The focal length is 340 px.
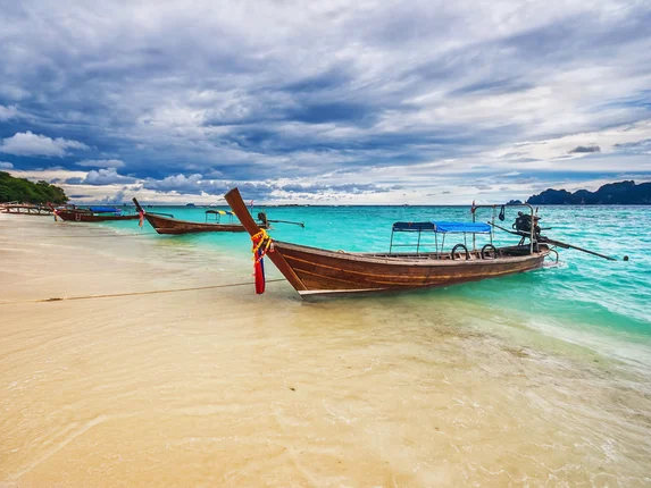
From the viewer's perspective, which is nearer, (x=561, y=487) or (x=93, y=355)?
(x=561, y=487)

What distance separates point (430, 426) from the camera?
12.2ft

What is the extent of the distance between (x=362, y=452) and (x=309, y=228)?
4939cm

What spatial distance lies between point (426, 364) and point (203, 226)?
2780cm

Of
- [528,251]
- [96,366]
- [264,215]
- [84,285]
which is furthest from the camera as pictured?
[264,215]

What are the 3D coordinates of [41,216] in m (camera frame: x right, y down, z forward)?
(-42.93, -4.19, 50.29)

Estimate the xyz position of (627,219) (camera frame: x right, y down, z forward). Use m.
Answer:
(54.35, -4.37, 61.21)

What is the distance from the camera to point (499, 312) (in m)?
9.10

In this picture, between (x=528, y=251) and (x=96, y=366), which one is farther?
(x=528, y=251)

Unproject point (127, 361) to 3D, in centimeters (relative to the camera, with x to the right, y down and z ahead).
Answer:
(-278, 166, 470)

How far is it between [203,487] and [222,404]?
1.16m

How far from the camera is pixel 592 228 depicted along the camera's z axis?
43.8m

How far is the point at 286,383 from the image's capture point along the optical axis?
438 centimetres

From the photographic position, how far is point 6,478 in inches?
102

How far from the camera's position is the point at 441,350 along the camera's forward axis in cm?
601

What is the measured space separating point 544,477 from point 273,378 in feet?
10.1

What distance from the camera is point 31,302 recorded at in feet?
23.7

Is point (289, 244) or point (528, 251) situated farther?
point (528, 251)

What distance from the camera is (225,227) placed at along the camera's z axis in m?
31.8

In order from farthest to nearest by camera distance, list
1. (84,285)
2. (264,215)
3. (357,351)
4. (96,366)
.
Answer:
1. (264,215)
2. (84,285)
3. (357,351)
4. (96,366)

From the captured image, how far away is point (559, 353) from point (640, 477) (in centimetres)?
331

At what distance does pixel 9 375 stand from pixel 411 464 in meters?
4.82

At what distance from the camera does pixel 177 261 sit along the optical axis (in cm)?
1496
